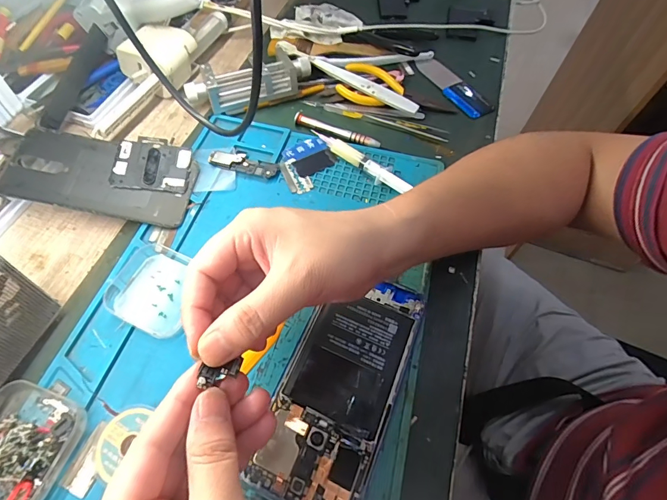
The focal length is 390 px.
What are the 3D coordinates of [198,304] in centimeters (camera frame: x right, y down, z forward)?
(-7.2, 2.8, 20.6)

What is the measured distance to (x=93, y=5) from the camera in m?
0.390

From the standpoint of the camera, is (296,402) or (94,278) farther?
(94,278)

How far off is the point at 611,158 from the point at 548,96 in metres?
0.968

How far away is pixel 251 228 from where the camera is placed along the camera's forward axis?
0.219 meters

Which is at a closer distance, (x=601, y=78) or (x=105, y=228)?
(x=105, y=228)

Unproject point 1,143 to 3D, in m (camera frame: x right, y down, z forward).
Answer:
(-0.345, -0.111, 0.374)

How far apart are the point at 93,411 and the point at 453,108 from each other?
0.427 metres

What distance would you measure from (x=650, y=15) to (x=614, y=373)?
646mm

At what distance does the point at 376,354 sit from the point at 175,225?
200mm

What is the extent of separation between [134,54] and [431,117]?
1.054ft

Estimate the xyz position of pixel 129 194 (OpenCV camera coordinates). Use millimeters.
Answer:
(-184, -50, 336)

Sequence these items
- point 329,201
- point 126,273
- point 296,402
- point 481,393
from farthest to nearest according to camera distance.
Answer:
point 481,393
point 329,201
point 126,273
point 296,402

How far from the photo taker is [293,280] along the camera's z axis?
201mm

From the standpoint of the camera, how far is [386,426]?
266 mm

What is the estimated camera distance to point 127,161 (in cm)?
34.4

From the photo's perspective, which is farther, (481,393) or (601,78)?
(601,78)

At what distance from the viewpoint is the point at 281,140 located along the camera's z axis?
0.392 metres

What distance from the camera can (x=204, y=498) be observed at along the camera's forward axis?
16.5 cm

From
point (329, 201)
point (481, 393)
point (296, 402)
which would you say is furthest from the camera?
point (481, 393)

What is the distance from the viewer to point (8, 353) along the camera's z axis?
25.9 centimetres

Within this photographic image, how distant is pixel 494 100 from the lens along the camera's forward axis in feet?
1.424

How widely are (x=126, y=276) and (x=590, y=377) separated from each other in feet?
1.728
